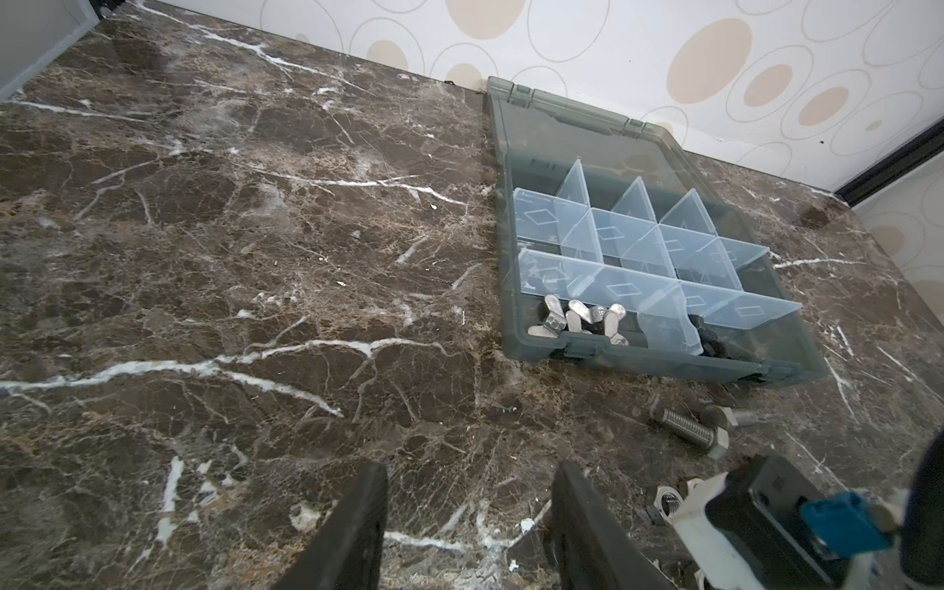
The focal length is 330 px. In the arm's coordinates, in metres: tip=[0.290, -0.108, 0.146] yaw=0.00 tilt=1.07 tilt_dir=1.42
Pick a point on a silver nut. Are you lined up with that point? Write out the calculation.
Silver nut: pixel (663, 500)
Going straight down, the gripper lands at: (409, 506)
Offset right in the picture ≈ 0.188 m
Offset up in the picture ≈ 0.004 m
Picture right, in the arm's axes = (cos(yaw), sin(yaw)) = (cos(0.00), sin(0.00)) = (1.000, 0.000)
Picture up, in the arm's axes = (-sin(yaw), cos(yaw)) = (0.000, 1.000)
Move = offset right × picture right + offset up × picture up = 0.188 × (1.000, 0.000) + 0.004 × (0.000, 1.000) = (0.188, 0.004) m
Goal = tip + move = (0.290, -0.108) + (0.188, 0.004) = (0.478, -0.104) m
Distance to move = √(0.188² + 0.004²) = 0.188 m
Lined up (within 0.02 m)? 0.188 ≥ 0.02, so no
